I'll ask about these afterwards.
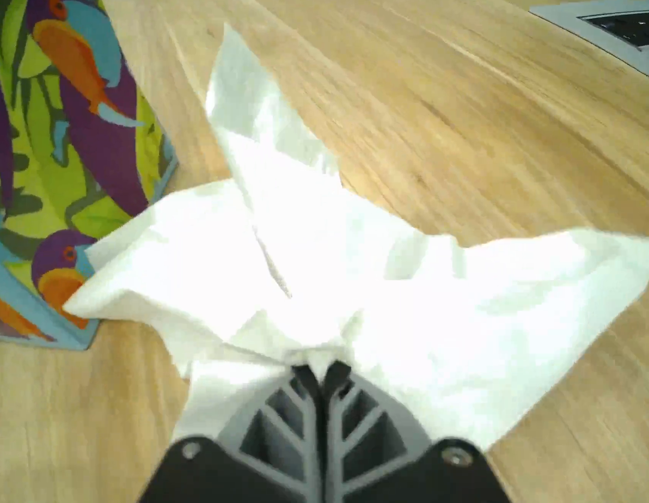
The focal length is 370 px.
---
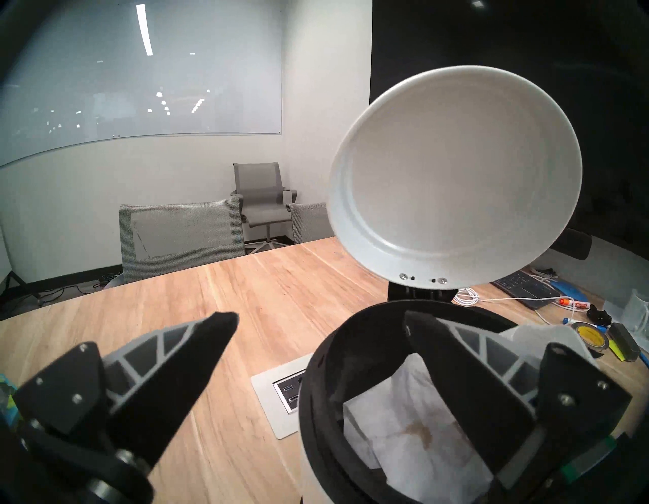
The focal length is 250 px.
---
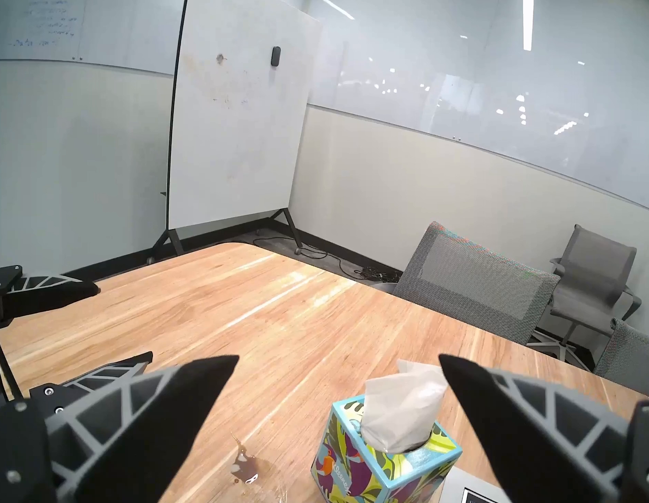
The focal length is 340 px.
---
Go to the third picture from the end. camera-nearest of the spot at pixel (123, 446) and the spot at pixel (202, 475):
the spot at pixel (202, 475)
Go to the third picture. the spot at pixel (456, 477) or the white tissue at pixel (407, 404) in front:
the white tissue at pixel (407, 404)
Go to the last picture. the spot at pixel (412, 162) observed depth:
247.5 cm
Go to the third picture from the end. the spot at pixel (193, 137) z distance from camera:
20.9 cm
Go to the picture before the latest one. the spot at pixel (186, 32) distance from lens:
163.3 cm
